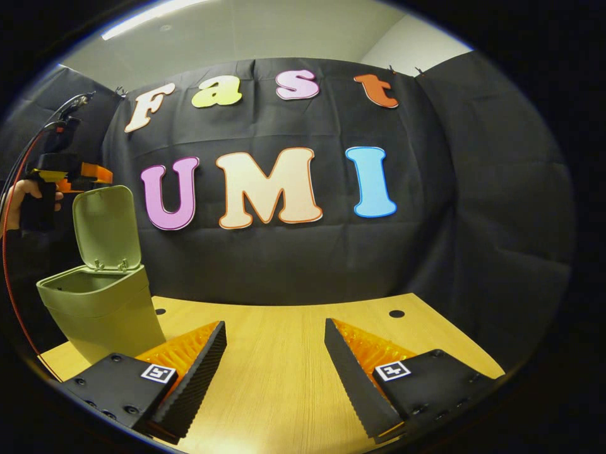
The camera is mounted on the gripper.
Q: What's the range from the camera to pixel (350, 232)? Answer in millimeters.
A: about 697 millimeters
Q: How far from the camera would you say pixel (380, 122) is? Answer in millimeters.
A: about 690 millimeters
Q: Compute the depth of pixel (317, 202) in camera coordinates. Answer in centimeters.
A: about 69.0 centimeters
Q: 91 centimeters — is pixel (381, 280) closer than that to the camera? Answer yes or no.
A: yes
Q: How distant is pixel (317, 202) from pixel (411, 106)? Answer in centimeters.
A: about 74.7 centimeters
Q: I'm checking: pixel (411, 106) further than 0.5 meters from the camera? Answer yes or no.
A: yes
